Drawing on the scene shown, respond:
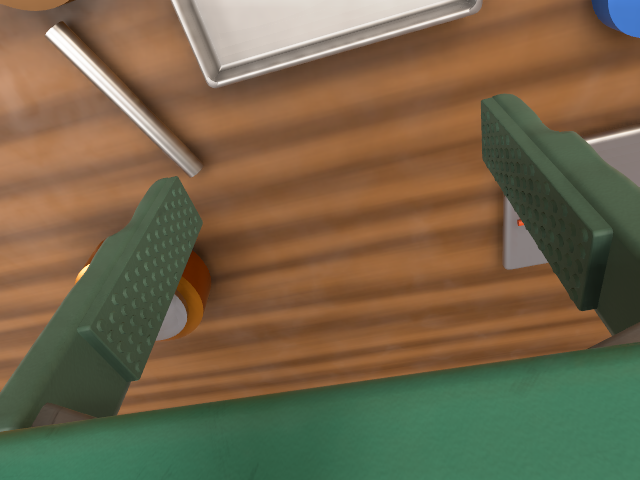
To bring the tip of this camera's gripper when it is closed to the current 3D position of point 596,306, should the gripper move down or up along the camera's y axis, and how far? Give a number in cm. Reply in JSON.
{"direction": "down", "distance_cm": 3.9}

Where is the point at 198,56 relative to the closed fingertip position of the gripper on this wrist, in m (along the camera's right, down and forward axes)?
(-0.081, -0.093, 0.119)

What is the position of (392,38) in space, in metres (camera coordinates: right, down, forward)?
(0.050, -0.139, 0.281)

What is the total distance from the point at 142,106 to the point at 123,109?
13mm

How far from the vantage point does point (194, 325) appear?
0.401 meters

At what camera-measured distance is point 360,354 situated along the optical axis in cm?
50.8

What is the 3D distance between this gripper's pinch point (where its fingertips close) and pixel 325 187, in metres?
0.213

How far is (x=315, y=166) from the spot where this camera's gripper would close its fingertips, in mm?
203

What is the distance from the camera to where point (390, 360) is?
515mm

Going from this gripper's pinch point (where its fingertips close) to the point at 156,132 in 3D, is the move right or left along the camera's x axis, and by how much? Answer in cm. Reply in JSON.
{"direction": "left", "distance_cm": 12.6}

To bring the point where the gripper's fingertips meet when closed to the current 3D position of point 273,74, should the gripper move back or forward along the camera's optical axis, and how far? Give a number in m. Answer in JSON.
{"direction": "forward", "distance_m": 0.153}

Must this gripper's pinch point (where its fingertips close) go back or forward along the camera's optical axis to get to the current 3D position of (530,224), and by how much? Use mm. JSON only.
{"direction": "back", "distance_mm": 38}

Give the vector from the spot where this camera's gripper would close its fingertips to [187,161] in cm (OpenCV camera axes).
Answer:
(-10.8, -3.7, 18.1)

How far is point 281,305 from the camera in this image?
45.2 centimetres

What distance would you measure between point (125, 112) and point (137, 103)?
1.1 centimetres

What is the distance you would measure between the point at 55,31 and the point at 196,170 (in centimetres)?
12.5

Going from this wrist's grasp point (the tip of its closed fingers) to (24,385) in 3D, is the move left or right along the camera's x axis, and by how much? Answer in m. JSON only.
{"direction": "left", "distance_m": 0.062}

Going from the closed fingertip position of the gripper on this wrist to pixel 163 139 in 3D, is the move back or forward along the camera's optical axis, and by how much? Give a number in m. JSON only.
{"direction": "forward", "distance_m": 0.169}

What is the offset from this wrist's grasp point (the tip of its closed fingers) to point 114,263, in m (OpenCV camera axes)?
(-0.058, 0.032, -0.034)

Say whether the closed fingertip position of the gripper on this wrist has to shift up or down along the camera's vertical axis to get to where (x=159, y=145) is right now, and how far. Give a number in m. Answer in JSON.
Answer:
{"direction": "up", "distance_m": 0.048}
